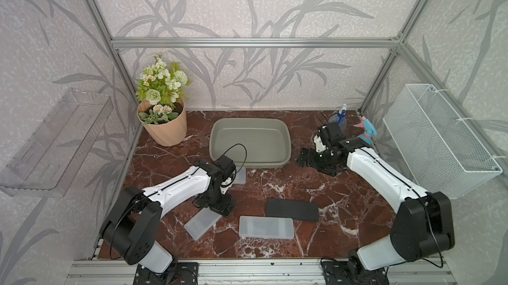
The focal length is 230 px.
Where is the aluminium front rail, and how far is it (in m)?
(118, 276), 0.759 m
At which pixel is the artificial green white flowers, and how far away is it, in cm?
(160, 86), 91.9 cm
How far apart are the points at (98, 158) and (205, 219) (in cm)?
49.4
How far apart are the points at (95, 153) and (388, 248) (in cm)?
99.7
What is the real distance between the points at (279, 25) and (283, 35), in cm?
4.6
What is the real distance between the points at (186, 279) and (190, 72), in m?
0.834
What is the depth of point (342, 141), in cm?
64.2
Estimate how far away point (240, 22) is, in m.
0.921
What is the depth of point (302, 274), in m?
0.766
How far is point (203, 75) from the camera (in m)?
1.114
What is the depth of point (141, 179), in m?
0.981
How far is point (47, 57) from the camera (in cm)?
67.9
